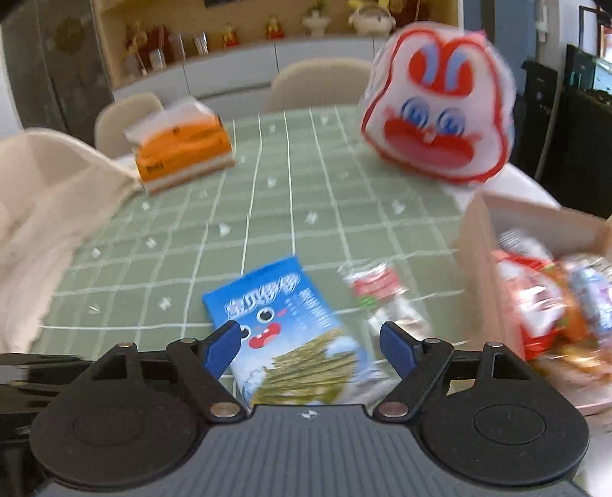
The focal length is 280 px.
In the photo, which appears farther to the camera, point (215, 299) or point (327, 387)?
point (215, 299)

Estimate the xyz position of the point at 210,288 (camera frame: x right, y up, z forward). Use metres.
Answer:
(-0.090, -0.028, 0.253)

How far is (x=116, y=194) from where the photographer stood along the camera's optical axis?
0.413 meters

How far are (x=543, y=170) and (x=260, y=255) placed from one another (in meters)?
2.410

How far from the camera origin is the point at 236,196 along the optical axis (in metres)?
0.365

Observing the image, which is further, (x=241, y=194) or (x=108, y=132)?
(x=108, y=132)

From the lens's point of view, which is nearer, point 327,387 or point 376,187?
point 327,387

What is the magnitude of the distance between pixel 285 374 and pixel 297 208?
0.669ft

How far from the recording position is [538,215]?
0.206m

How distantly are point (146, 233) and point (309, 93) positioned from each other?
63.8 centimetres

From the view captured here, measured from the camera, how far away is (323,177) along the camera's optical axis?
378 mm

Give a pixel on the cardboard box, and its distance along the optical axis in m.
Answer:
(482,245), 0.189 m

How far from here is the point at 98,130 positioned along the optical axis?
93.7 cm

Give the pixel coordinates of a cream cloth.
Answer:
[50,214]

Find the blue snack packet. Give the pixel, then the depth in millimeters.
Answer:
(291, 329), 200 millimeters

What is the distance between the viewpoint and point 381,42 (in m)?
0.942

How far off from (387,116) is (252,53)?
100.2 centimetres

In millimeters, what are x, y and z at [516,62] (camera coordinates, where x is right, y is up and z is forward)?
(1796, 1694, 1516)

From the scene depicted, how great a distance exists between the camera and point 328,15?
1.002 m

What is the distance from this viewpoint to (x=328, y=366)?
0.175 metres

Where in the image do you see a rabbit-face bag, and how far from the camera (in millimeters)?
(436, 111), 291 millimeters
